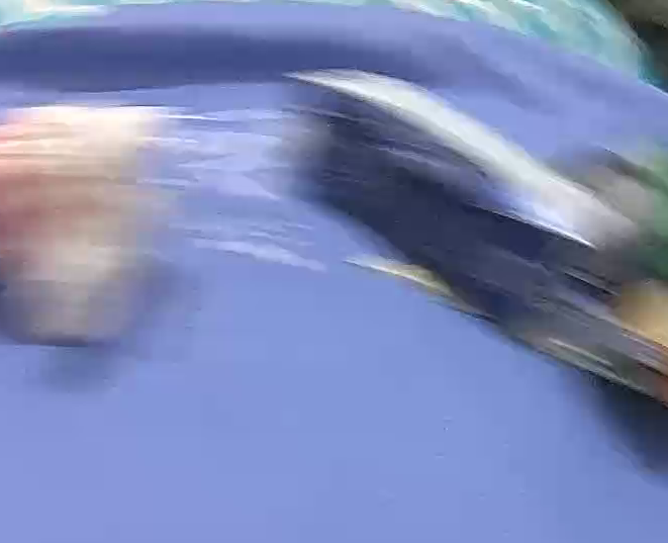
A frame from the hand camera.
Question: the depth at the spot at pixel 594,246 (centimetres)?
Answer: 19.1

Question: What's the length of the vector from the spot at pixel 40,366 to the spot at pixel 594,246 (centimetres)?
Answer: 17.4

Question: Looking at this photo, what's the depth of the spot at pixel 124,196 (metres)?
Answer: 0.171

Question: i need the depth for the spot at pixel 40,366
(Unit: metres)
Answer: 0.163

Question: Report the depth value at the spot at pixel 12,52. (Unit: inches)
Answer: 12.5

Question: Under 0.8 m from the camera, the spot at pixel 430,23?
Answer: Yes

